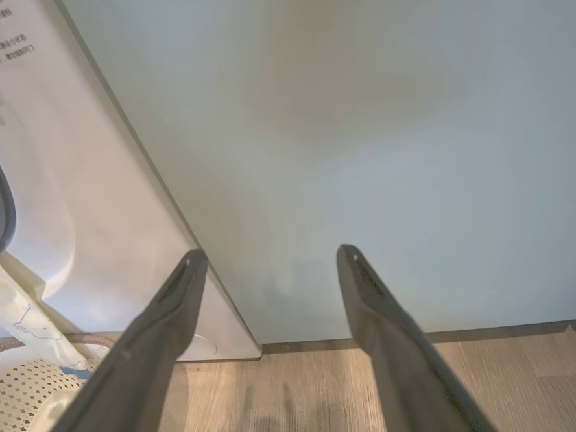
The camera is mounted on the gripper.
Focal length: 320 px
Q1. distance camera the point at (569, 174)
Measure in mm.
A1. Somewhere near 245 mm.

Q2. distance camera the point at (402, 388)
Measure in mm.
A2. Somewhere near 66 mm.

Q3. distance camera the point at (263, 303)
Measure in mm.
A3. Somewhere near 374 mm.

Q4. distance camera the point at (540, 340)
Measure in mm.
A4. Somewhere near 467 mm.

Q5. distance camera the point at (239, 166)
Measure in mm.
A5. Somewhere near 238 mm.

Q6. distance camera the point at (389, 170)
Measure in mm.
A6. Somewhere near 241 mm.

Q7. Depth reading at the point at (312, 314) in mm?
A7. It's 390 mm away.

